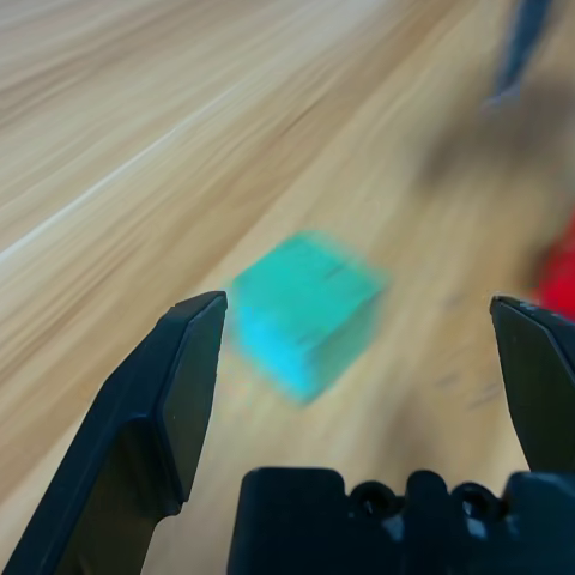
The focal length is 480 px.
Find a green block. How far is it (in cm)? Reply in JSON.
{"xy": [306, 314], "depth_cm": 15.5}
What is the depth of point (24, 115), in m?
0.291
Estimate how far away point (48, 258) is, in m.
0.215
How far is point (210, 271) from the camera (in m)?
0.218
